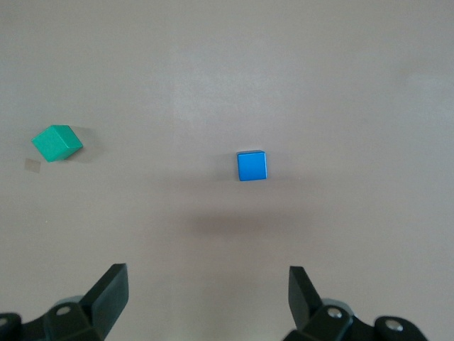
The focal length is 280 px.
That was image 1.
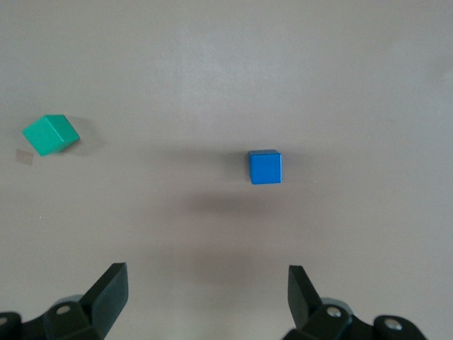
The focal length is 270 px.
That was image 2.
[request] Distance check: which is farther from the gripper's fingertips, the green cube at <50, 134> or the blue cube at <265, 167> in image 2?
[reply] green cube
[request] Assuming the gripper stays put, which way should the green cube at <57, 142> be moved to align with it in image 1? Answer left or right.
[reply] right
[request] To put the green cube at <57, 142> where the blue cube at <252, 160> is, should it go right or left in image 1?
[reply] right
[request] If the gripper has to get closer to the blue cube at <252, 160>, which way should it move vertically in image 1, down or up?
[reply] up
